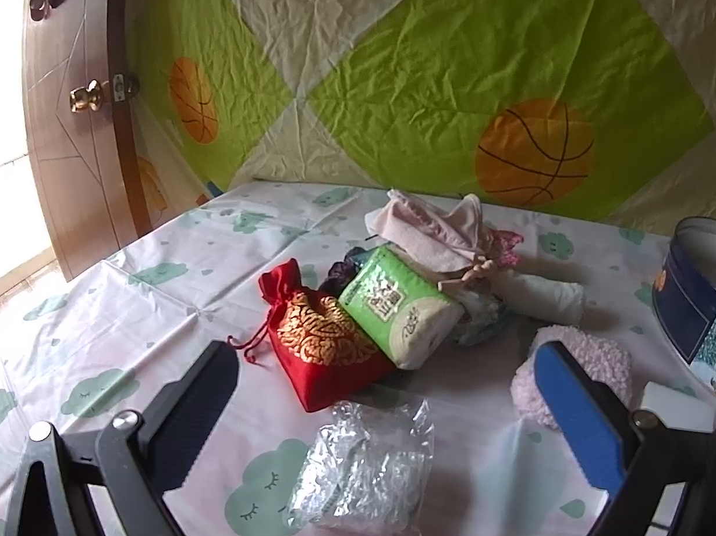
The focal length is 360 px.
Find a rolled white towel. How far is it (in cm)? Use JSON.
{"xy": [541, 296], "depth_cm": 24.7}
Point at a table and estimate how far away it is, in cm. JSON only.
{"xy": [105, 311], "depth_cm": 25.4}
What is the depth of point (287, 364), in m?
0.20
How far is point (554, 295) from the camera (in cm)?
24.5
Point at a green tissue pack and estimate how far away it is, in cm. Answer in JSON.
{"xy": [399, 308], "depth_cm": 20.8}
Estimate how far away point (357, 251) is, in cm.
29.2
